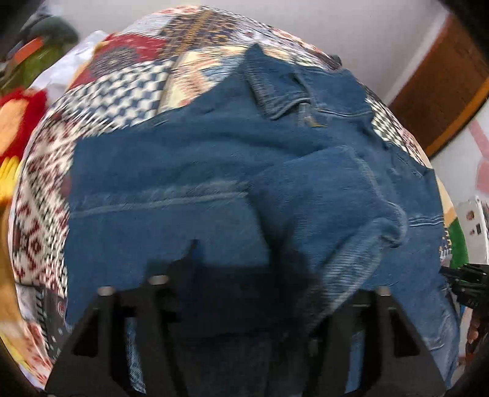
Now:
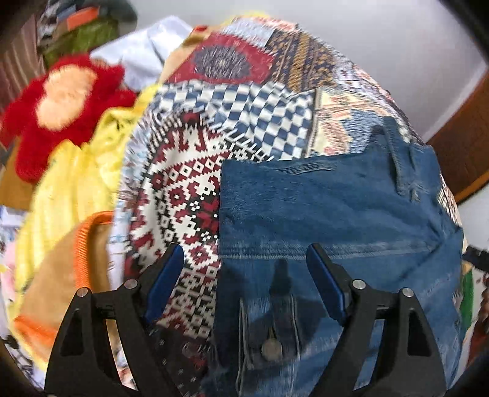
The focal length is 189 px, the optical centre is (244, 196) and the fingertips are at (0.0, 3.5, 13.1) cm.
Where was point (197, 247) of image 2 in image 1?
[63, 215]
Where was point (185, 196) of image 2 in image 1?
[53, 175]
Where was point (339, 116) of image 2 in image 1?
[200, 67]
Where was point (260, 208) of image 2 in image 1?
[88, 172]
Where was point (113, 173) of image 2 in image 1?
[19, 172]
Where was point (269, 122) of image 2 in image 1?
[124, 97]
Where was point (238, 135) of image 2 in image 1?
[90, 117]
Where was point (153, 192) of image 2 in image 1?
[29, 176]
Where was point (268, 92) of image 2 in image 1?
[127, 72]
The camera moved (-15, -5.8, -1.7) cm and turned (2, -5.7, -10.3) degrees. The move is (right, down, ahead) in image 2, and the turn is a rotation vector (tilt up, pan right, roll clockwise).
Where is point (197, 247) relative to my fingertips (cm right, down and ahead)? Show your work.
Same point in image 1: (63, 215)
Lens distortion: too large to triangulate
Depth by eye ≈ 17.5 cm
Right of the camera ≈ -4.6 cm
Down from the camera ≈ 4.9 cm
From the fingertips = (right, down, depth) − fingertips = (-4.6, 4.9, 17.5) − (0.0, 3.5, 13.1) = (-4.6, 1.4, 4.4) cm
Would closing now pinch that exact spot? no
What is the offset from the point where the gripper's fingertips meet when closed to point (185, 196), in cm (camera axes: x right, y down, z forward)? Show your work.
Same point in image 1: (53, 175)
Lens distortion: too large to triangulate
Depth by eye ≈ 17.3 cm
Right of the camera ≈ -5.6 cm
Down from the camera ≈ -0.1 cm
From the fingertips = (right, down, depth) − fingertips = (-5.6, -0.1, 17.3) − (0.0, 3.5, 13.1) = (-5.6, -3.6, 4.2) cm
Would closing now pinch that exact spot? no
